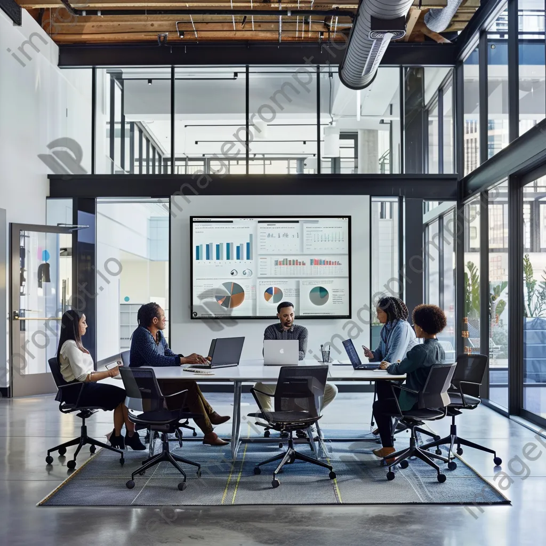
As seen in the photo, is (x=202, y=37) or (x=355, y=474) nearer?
(x=355, y=474)

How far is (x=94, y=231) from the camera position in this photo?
920cm

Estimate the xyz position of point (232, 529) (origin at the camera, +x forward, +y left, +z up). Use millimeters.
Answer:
(3650, 242, -1522)

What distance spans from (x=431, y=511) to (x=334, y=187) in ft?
18.4

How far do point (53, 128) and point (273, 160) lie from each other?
3.32 meters

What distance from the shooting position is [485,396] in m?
7.73

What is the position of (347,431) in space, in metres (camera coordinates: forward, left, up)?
(6.28, -0.76, -1.61)

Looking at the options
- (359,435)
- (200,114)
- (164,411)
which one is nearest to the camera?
(164,411)

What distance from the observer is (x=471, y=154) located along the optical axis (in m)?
8.37

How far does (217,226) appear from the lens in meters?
8.75

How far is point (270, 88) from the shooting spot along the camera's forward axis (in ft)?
29.9

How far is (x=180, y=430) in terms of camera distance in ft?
18.8

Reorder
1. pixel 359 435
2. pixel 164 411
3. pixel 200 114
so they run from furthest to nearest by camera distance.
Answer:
pixel 200 114
pixel 359 435
pixel 164 411

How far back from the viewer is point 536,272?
6.25 m

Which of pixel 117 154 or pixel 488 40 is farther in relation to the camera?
pixel 117 154

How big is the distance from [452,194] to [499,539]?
240 inches

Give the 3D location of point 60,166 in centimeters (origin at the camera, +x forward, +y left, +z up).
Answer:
(925, 320, 161)

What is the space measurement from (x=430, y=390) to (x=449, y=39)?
20.2 feet

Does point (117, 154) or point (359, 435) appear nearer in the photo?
point (359, 435)

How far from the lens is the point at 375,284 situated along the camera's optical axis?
9.10m

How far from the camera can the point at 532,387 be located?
644cm

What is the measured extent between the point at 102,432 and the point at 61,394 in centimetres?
128

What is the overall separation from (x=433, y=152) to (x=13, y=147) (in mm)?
5903
